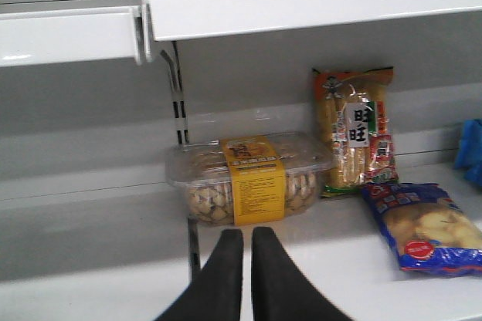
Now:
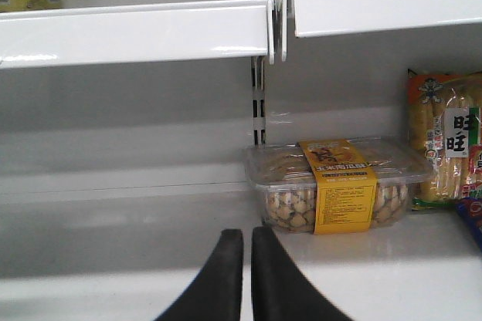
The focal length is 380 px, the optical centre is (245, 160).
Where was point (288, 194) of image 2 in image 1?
[206, 188]
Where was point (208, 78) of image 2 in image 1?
[127, 82]
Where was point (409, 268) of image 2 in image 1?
[315, 248]
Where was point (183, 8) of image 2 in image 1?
[52, 16]
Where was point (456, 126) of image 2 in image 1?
[356, 118]
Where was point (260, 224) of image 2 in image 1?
[185, 221]
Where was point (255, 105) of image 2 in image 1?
[175, 106]
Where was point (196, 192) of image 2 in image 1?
[124, 195]
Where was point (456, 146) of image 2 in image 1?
[357, 137]
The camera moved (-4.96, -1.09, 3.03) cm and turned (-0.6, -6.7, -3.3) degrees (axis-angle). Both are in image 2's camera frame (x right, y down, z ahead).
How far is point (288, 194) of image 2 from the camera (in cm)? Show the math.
Same point in image 1: (206, 188)
Lens distortion: small
Without the rotation = (206, 188) rotated by (0.6, 6.7, 3.3) degrees = (249, 183)
Disparity in x = 249 - 288 = -39 px
Pixels from centre = 249 - 245 = 4 px
Depth = (focal length * move right - pixels from centre * move ahead) / disparity = (380 * (-4.96) - 4 * 3.03) / (-39) = (-1884.8 - 12.12) / (-39) = -1896.92 / (-39) = 48.6 cm
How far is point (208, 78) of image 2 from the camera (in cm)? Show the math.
Same point in image 1: (127, 82)
Lens distortion: small
Without the rotation = (127, 82) rotated by (0.6, 6.7, 3.3) degrees = (179, 75)
Disparity in x = 179 - 208 = -29 px
Pixels from centre = 179 - 245 = -66 px
Depth = (focal length * move right - pixels from centre * move ahead) / disparity = (380 * (-4.96) - (-66) * 3.03) / (-29) = (-1884.8 - (-199.98)) / (-29) = -1684.82 / (-29) = 58.1 cm
